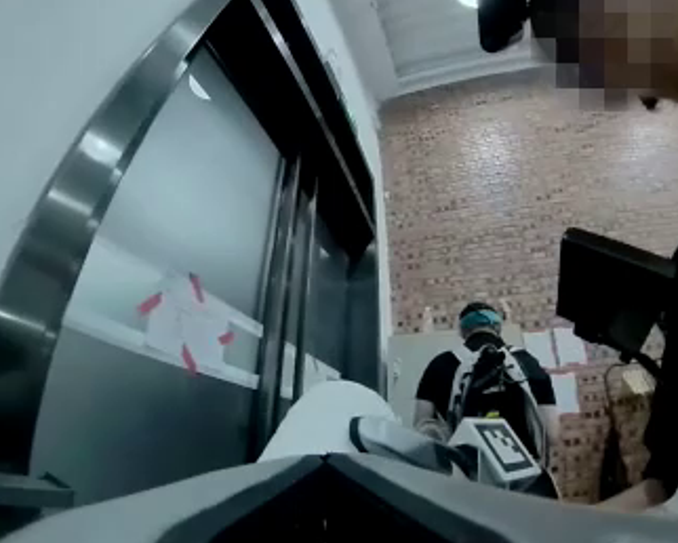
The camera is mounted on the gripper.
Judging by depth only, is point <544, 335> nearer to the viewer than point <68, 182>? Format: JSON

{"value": false}

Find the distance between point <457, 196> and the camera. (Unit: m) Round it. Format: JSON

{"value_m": 3.2}

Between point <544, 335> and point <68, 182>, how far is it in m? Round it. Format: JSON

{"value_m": 2.8}

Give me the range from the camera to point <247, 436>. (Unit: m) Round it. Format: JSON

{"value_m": 1.0}

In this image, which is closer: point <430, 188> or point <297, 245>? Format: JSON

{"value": "point <297, 245>"}

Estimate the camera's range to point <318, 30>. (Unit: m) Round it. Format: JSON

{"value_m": 2.5}

